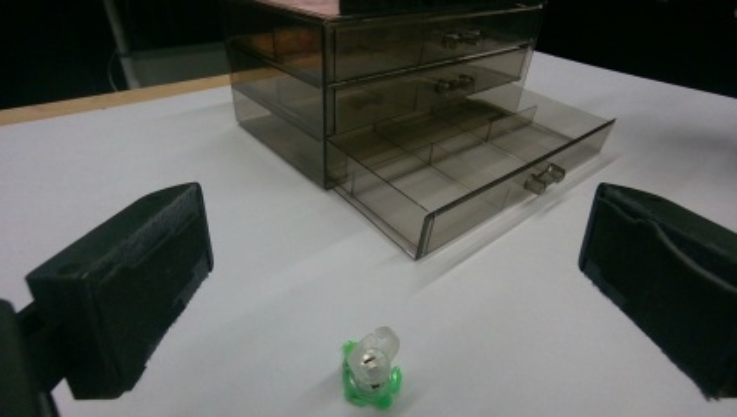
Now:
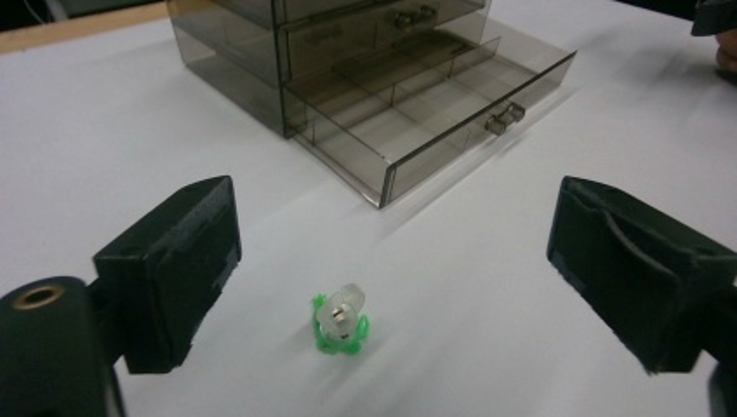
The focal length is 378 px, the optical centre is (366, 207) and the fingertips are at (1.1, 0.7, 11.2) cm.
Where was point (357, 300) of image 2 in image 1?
[391, 345]
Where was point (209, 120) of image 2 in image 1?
[254, 171]
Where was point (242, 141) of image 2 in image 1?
[283, 191]
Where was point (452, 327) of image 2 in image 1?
[494, 388]
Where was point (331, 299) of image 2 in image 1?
[363, 341]
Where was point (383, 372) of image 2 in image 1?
out of view
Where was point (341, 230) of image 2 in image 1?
[376, 278]
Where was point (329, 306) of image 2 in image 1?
[361, 349]
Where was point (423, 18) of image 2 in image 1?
[461, 84]
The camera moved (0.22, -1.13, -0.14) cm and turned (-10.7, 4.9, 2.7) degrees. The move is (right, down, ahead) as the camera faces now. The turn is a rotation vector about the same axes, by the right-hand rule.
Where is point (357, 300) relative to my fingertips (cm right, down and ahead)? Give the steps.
Match in image 1: (391, 345)
Lens distortion: small
Without the rotation = (391, 345) rotated by (10.7, -4.9, -2.7) degrees = (363, 269)
Shift in y = 269 - 300 = -31 px
Pixels from centre = 269 - 207 = 62 px
Depth = (focal length * move down - pixels from centre * move ahead) / shift = (378 * (-1.13) - 62 * (-0.14)) / (-31) = (-427.14 - (-8.68)) / (-31) = -418.46 / (-31) = 13.5 cm
Right of the camera = (x - centre x) * depth / focal length = (357 - 366) * 13.5 / 378 = -0.3 cm
Down from the camera = (y - centre y) * depth / focal length = (300 - 207) * 13.5 / 378 = 3.3 cm
Offset = (right, down, depth) - fingertips = (-0.3, 3.3, 13.5) - (1.1, 0.7, 11.2) = (-1.4, 2.6, 2.3) cm
Would closing now pinch that exact spot? no
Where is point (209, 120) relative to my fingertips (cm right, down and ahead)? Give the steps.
Match in image 1: (254, 171)
Lens distortion: small
Without the rotation = (254, 171) rotated by (10.7, -4.9, -2.7) degrees = (210, 102)
Shift in y = 102 - 120 = -18 px
Pixels from centre = 102 - 207 = -105 px
Depth = (focal length * move down - pixels from centre * move ahead) / shift = (378 * (-1.13) - (-105) * (-0.14)) / (-18) = (-427.14 - 14.7) / (-18) = -441.84 / (-18) = 24.5 cm
Right of the camera = (x - centre x) * depth / focal length = (209 - 366) * 24.5 / 378 = -10.2 cm
Down from the camera = (y - centre y) * depth / focal length = (120 - 207) * 24.5 / 378 = -5.6 cm
Offset = (right, down, depth) - fingertips = (-10.2, -5.6, 24.5) - (1.1, 0.7, 11.2) = (-11.3, -6.3, 13.3) cm
Would closing now pinch that exact spot? no
